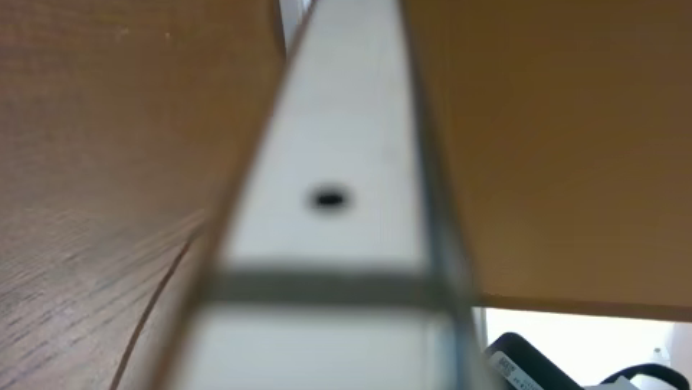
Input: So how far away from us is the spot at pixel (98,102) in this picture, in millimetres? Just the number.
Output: 287
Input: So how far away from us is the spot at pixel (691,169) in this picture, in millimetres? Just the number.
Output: 781
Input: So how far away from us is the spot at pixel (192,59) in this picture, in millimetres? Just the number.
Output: 381
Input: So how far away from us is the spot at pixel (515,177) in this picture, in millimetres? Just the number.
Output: 852
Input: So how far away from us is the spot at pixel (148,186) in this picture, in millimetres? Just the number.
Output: 327
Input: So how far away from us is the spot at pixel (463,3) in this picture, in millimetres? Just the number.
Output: 781
